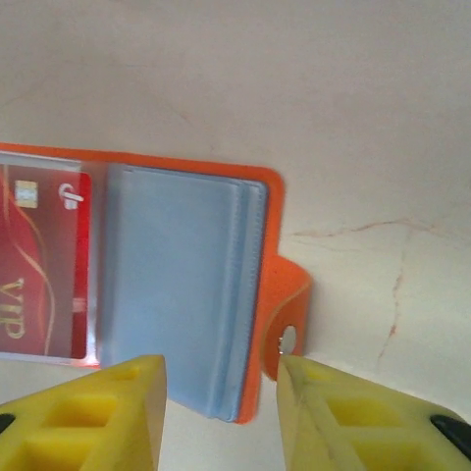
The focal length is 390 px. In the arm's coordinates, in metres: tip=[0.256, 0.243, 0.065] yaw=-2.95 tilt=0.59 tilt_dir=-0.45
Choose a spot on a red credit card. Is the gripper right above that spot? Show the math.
Red credit card: at (20, 260)
Going straight down, the gripper lands at: (281, 319)
Error right in the picture ≈ -0.107 m
Error up in the picture ≈ 0.014 m
Picture right, in the arm's axes = (cos(yaw), sin(yaw)) = (cos(-2.95), sin(-2.95)) = (-0.982, -0.190)
Picture up, in the arm's axes = (-sin(yaw), cos(yaw)) = (0.190, -0.982)
Move = error right * picture right + error up * picture up = -0.107 * (-0.982, -0.190) + 0.014 * (0.190, -0.982) = (0.108, 0.007) m
Target = tip + move = (0.256, 0.243) + (0.108, 0.007) = (0.364, 0.250) m
Length of the move = sqrt(0.108^2 + 0.007^2) = 0.108 m
Lined up (within 0.02 m)? 0.108 >= 0.02, so no
